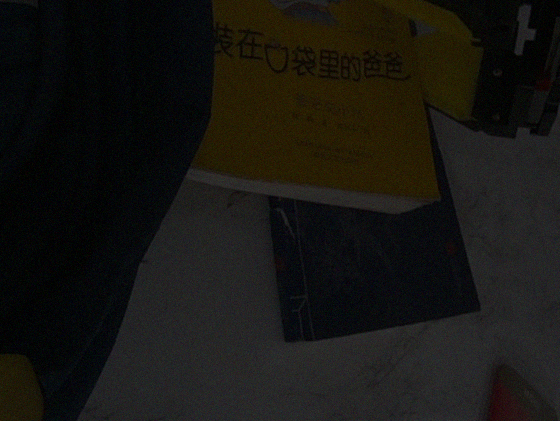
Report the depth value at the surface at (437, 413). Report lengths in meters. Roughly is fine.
0.29
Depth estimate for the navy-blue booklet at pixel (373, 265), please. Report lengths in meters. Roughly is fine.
0.27
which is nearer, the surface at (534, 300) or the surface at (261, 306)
surface at (261, 306)
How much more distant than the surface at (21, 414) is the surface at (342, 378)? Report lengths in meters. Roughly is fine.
0.16
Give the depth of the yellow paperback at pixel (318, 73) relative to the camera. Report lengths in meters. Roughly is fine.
0.25
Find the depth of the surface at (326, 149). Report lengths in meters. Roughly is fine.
0.24
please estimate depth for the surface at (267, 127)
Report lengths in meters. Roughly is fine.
0.22
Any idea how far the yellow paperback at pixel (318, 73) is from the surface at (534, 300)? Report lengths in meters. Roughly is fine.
0.26
